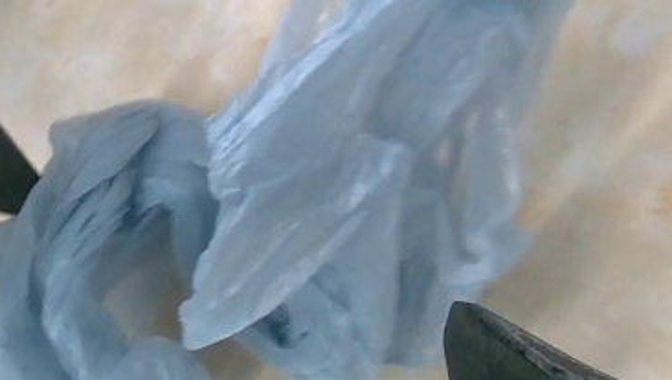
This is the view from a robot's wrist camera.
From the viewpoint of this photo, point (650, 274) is 25.2 centimetres away.
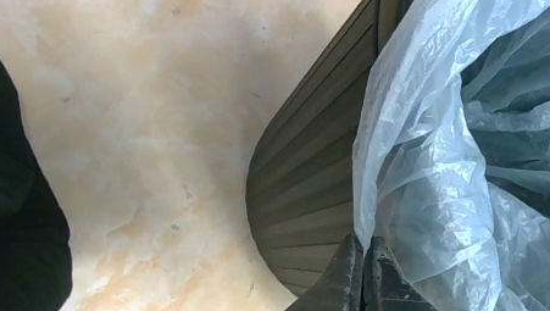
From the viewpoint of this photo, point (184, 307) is 36.7 centimetres away.
